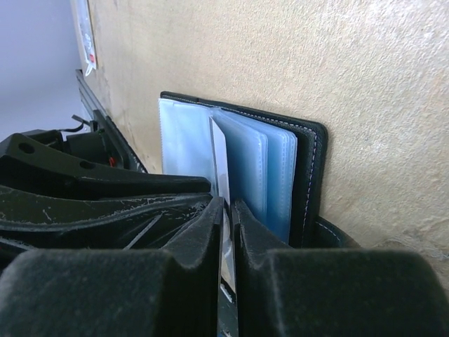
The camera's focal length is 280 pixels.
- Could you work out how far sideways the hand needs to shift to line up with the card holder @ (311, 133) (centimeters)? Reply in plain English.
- Lining my fingers up with the card holder @ (311, 133) takes a sideways move of 3.5 cm to the right.
